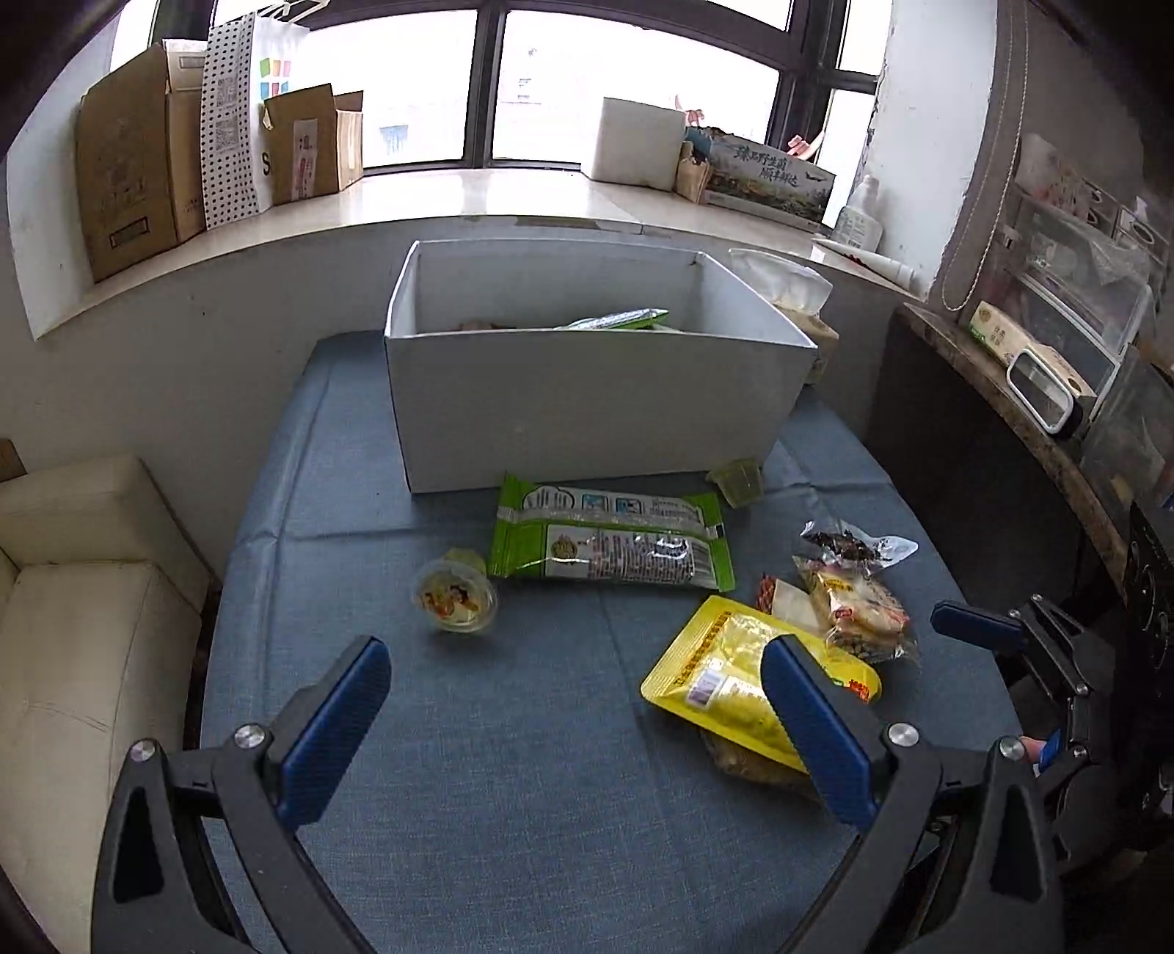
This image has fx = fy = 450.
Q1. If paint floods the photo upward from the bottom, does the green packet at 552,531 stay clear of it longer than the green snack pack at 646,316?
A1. no

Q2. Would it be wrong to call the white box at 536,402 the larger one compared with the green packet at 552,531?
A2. no

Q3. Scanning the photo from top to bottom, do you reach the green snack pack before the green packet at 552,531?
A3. yes

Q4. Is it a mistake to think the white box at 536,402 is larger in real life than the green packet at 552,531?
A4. no

